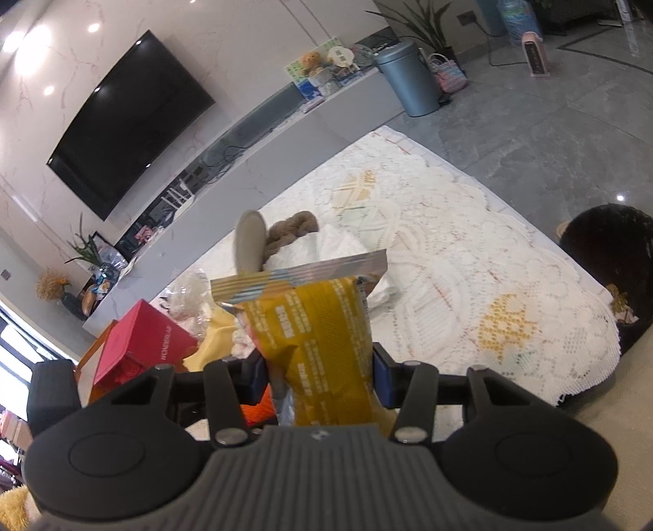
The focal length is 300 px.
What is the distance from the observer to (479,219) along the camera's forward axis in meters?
0.28

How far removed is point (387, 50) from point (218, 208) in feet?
4.49

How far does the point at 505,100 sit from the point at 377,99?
0.73 meters

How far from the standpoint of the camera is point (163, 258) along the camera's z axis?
192.7 centimetres

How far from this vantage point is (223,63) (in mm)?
1455

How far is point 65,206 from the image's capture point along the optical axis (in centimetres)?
171.0

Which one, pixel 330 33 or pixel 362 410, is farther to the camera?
pixel 330 33

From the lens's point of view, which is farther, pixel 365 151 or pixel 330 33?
pixel 330 33

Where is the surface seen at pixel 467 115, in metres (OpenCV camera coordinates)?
(0.684, -0.747, 1.178)

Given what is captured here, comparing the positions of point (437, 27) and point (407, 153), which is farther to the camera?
point (437, 27)

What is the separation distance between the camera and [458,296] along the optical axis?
0.25 meters

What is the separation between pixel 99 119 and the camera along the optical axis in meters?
1.36

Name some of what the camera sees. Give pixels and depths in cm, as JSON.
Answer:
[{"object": "red box", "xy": [139, 347], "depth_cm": 34.4}, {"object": "yellow snack bag", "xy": [323, 335], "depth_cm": 10.3}]

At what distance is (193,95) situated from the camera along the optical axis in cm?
146.1

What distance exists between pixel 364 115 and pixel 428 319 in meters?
1.65

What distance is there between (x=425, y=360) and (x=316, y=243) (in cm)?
17.9

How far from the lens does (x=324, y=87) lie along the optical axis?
1554mm

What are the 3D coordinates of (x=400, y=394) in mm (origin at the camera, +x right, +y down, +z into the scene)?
(25, 39, 91)
